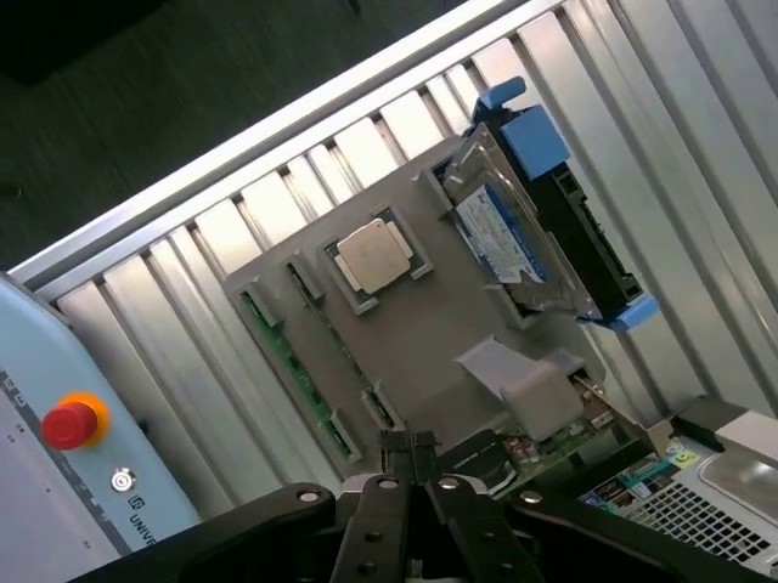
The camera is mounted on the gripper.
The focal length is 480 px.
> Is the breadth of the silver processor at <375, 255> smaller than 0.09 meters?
Yes.
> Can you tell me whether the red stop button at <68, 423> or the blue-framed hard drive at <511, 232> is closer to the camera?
blue-framed hard drive
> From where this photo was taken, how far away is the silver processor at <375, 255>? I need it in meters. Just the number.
0.337
